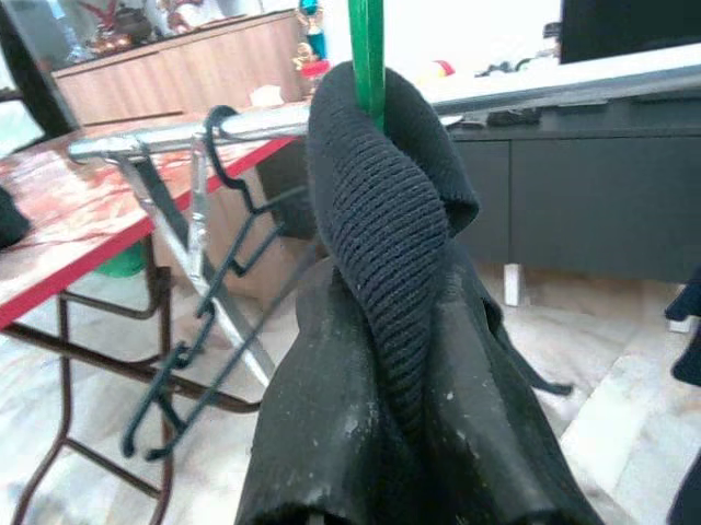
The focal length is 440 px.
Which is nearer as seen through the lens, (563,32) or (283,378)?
(283,378)

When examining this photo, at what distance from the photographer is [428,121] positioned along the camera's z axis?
9.9 cm

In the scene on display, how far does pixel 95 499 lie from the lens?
973 mm

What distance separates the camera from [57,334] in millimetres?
1638

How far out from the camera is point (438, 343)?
0.063 metres

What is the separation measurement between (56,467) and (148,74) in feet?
3.293

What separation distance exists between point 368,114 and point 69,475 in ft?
4.269

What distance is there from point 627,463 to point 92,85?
1602mm

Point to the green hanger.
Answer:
(368, 56)

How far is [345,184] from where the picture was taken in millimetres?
72

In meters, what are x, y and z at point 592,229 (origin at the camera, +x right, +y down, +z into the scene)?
(0.491, -0.070, 0.893)

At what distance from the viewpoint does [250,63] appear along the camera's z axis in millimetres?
1206

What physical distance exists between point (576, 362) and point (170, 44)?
3.984ft

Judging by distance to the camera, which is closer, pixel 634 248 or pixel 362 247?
pixel 362 247

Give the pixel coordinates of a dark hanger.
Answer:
(208, 286)

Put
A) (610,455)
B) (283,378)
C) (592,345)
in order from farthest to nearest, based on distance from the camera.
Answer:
(592,345)
(610,455)
(283,378)

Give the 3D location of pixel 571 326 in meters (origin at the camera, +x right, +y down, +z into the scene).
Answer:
(0.565, 0.163, 1.125)

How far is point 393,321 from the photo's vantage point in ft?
0.212

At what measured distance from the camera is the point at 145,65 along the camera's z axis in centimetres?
107.0

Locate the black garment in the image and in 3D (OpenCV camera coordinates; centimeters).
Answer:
(383,241), at (0.5, -0.3, 6.6)
